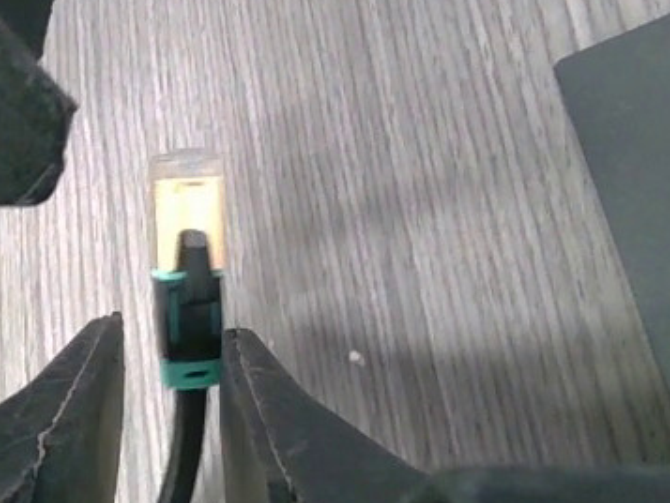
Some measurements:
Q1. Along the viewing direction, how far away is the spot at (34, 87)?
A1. 7.7 centimetres or so.

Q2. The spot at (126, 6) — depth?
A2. Its depth is about 20.2 centimetres.

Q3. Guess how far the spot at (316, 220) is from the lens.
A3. Its depth is about 16.6 centimetres.

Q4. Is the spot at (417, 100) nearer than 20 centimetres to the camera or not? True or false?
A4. True.

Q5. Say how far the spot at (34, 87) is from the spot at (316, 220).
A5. 9.3 centimetres or so.

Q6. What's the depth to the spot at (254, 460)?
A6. It's 8.9 centimetres away.

